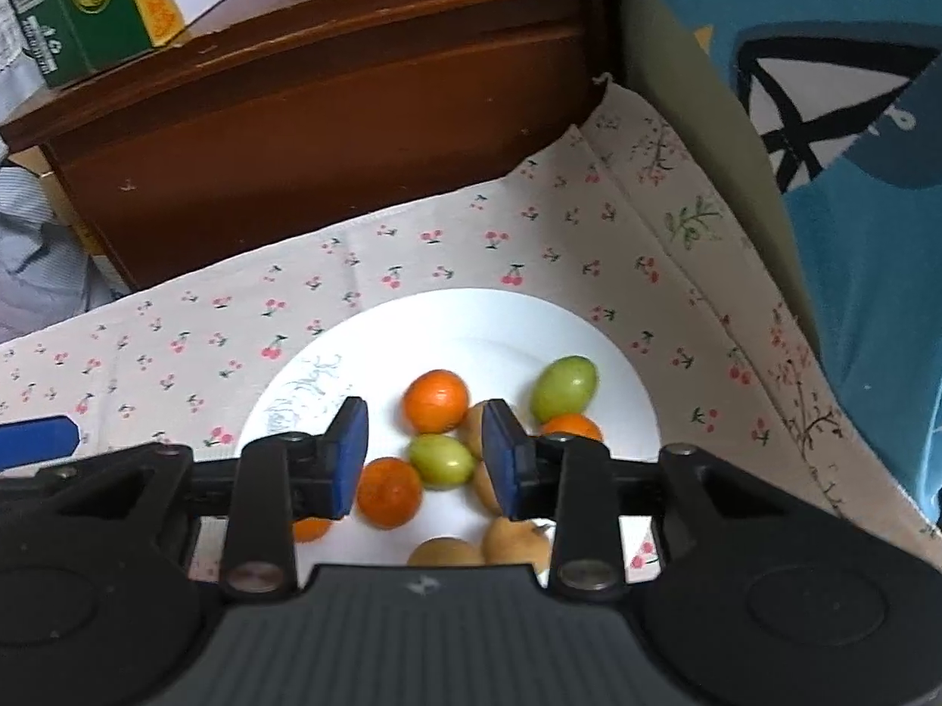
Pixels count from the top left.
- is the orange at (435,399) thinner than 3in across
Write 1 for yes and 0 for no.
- 1
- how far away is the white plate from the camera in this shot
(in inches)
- The camera is 11.8in from the white plate.
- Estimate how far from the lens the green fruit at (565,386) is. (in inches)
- Its depth is about 9.6in.
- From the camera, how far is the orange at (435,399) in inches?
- Its depth is about 10.0in.
